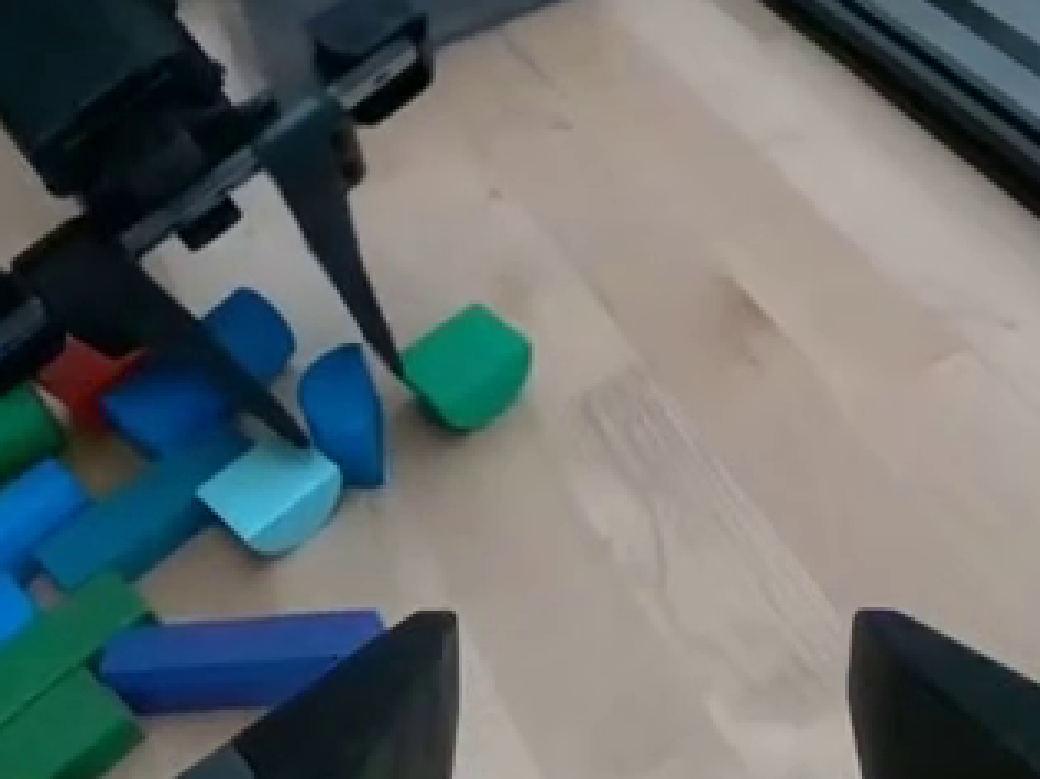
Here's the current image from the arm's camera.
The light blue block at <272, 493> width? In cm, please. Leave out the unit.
3.4
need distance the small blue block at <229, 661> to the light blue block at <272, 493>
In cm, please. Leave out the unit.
6.0
